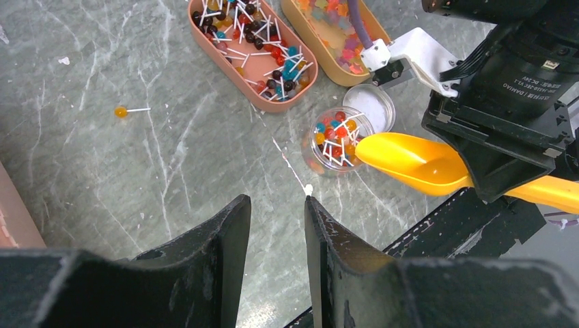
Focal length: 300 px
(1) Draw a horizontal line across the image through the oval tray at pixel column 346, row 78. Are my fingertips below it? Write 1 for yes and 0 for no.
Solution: 1
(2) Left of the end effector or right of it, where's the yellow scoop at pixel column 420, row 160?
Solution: Right
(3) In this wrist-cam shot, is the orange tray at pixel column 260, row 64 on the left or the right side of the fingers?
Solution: Left
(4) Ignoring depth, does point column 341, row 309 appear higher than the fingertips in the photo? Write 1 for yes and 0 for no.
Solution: 0
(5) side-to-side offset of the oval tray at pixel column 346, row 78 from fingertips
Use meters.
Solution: Right 0.085 m
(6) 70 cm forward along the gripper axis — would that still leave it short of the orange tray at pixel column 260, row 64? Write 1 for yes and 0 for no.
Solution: 0
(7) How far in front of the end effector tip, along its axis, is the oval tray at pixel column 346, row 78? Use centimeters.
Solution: Approximately 28.0 cm
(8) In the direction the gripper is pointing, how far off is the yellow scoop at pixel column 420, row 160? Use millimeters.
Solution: Approximately 131 mm
